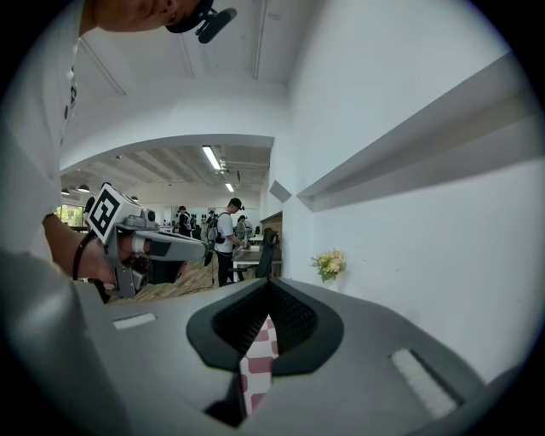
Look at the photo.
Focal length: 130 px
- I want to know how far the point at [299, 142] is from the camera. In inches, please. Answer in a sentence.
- The scene depth at the point at [299, 142] is 40.2 in.
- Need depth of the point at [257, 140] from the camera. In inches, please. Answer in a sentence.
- Relative to the camera, the point at [257, 140] sits at a depth of 52.6 in.
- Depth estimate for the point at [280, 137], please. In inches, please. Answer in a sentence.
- The point at [280, 137] appears at a camera distance of 47.2 in.
